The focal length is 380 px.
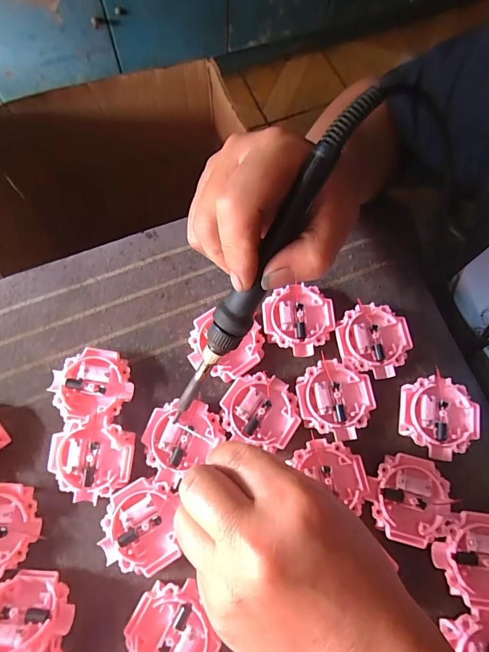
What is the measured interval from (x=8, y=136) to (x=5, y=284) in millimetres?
439

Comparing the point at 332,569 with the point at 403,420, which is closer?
the point at 332,569

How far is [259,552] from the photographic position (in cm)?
15.3

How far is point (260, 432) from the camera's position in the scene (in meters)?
0.257

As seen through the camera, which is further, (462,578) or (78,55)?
(78,55)

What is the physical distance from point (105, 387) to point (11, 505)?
8.9 centimetres

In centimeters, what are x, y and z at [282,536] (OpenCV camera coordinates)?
(1.5, 8.6, 15.5)

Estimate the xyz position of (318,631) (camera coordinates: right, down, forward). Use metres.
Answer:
(0.030, 0.124, 0.155)

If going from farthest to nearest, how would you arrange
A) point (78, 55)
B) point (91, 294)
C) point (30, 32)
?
point (78, 55) → point (30, 32) → point (91, 294)

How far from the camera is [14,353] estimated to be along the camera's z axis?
11.15 inches

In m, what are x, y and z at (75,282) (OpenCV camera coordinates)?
(-0.134, -0.034, 0.303)

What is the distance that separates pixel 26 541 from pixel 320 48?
1541 mm

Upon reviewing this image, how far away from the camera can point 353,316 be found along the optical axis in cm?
28.5

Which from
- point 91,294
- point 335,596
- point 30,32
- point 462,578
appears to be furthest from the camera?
point 30,32

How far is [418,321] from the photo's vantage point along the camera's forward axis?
0.303m

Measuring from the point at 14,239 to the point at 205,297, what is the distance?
2.017 ft

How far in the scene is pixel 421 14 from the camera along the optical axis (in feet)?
4.501

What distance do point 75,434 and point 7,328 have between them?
0.351 ft

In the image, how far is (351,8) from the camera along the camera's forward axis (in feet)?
3.984

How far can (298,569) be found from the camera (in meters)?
0.152

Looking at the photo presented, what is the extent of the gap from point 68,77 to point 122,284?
3.458 ft

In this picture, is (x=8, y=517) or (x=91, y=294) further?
(x=91, y=294)

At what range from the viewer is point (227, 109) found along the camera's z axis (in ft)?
1.991
